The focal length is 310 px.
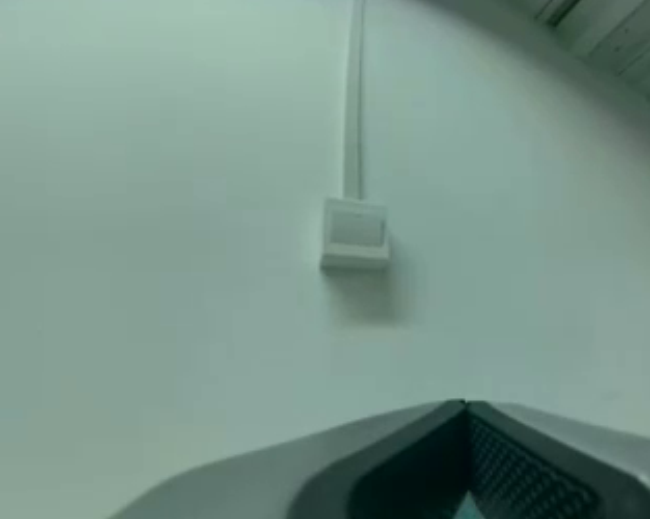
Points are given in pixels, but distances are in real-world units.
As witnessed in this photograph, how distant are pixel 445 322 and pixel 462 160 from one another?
32.0 cm

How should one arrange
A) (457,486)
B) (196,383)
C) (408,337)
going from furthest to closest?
1. (408,337)
2. (196,383)
3. (457,486)

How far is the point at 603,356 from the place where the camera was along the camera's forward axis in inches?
17.31

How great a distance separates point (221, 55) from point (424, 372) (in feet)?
2.01

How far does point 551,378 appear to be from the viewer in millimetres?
411

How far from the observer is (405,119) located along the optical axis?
0.55 m

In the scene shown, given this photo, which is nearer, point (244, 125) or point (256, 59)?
point (244, 125)

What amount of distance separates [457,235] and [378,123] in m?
0.24

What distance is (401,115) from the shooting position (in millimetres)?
549

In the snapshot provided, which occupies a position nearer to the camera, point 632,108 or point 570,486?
point 570,486

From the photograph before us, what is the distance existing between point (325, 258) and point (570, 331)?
461 millimetres

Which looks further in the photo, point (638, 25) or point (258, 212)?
point (638, 25)

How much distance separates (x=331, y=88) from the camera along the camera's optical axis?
0.54 meters

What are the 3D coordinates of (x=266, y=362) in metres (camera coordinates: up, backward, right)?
(-0.117, -0.378, -0.070)

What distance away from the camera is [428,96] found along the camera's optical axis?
1.931 ft

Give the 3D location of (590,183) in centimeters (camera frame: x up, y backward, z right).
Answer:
(21.4, -62.6, 70.4)

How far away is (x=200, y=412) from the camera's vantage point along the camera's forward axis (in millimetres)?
349

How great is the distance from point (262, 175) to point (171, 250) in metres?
0.15

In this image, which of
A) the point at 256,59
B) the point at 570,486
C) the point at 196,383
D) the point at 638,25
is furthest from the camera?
the point at 638,25

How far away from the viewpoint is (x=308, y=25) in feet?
1.96

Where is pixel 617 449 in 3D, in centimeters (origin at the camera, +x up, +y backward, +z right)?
(-4.7, -4.3, 6.0)

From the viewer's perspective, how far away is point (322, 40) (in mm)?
587

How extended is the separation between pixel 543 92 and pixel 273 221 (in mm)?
910
